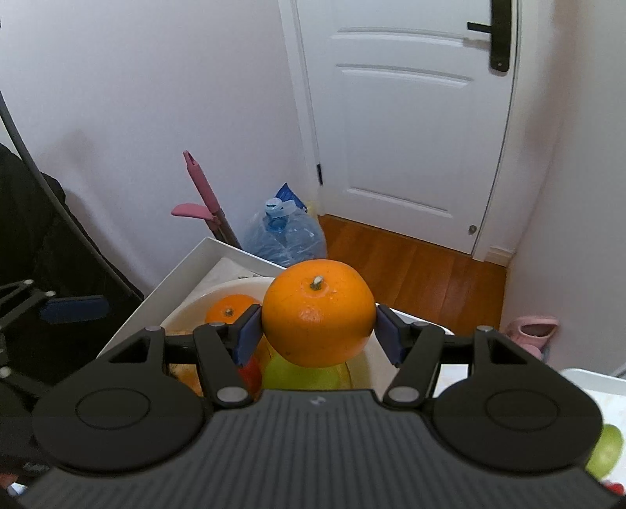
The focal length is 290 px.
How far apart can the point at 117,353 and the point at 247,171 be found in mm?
997

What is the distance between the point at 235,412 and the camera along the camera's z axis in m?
0.050

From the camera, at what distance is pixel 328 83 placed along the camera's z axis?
990 millimetres

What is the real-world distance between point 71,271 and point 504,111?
1213mm

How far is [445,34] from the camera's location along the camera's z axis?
0.661m

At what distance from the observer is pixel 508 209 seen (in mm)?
950

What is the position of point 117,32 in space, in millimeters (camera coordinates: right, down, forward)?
(-454, -478, 418)

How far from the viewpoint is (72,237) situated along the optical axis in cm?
41.9

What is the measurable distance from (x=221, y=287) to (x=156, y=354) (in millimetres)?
194

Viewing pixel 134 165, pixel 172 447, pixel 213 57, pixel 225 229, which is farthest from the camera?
pixel 213 57

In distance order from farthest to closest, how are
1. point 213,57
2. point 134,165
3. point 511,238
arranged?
point 511,238 > point 213,57 > point 134,165

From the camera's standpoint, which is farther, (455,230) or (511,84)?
(455,230)

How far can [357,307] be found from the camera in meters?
0.122

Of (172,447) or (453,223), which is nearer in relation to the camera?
(172,447)

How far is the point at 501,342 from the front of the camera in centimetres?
7.3

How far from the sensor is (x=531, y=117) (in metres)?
0.679

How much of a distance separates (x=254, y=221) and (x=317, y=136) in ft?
1.489

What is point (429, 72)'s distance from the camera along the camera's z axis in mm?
781

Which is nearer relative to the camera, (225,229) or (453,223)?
(225,229)

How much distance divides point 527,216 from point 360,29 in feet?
3.023

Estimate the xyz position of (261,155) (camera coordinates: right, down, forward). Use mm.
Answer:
(-203, -319, 1045)

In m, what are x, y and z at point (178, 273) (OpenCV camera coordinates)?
(-0.144, 0.034, 0.281)

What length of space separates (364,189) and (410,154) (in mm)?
297
